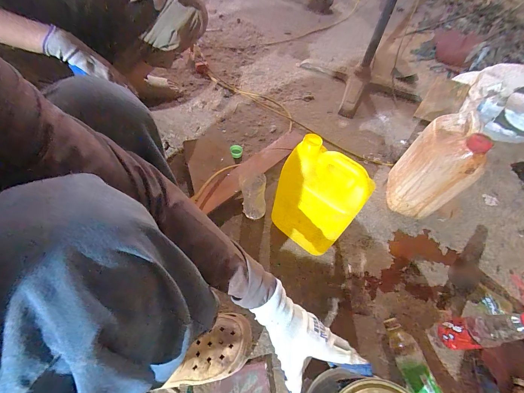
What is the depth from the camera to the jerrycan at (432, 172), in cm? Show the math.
Opposite edges: (388, 208), (486, 136)
Real size across the view ≈ 33.3 cm
Apparent size = √((486 − 388)² + (208 − 136)²) = 122 px
Focal length ≈ 240 px
Distance = focal length × real size / apparent size = 240 × 33.3 / 122 = 65.5 cm
